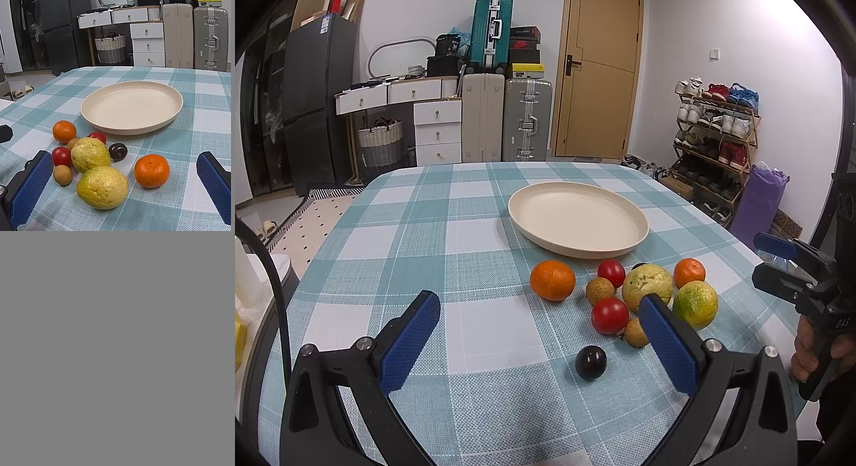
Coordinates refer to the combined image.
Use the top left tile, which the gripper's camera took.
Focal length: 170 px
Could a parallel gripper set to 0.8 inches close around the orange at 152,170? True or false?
false
